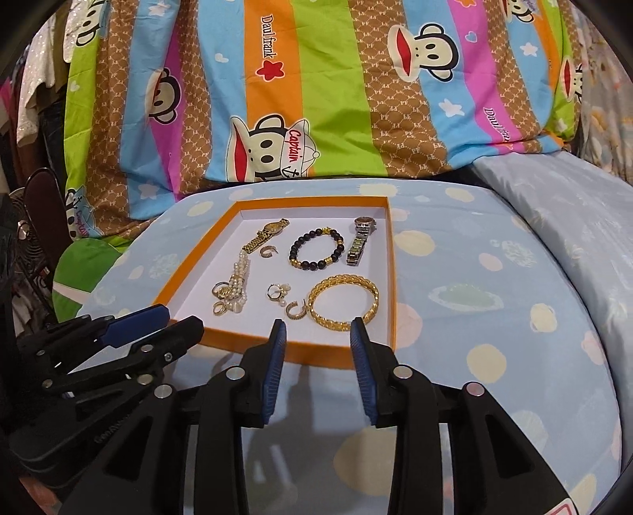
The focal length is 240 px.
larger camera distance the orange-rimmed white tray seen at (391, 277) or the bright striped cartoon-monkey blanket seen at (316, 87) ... bright striped cartoon-monkey blanket
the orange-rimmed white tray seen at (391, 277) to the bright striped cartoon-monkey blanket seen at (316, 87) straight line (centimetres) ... 49.0
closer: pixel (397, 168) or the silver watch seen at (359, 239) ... silver watch seen at (359, 239)
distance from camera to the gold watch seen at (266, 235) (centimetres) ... 29.4
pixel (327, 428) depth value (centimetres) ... 12.9
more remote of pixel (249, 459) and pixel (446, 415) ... pixel (249, 459)
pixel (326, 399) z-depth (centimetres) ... 14.6
